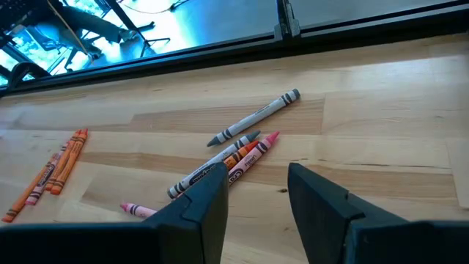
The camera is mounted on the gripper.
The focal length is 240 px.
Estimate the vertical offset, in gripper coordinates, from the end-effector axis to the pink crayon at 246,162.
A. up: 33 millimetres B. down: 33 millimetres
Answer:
B.
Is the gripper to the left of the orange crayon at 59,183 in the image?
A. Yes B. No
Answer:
B.
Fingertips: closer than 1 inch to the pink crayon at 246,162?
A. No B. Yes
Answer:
A.
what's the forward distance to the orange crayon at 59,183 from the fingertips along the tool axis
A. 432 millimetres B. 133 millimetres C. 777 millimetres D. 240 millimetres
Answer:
B.
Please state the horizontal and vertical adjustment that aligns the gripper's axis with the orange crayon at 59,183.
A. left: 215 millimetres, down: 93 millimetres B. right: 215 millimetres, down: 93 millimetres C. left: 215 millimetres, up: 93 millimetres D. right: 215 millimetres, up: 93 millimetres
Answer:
A.
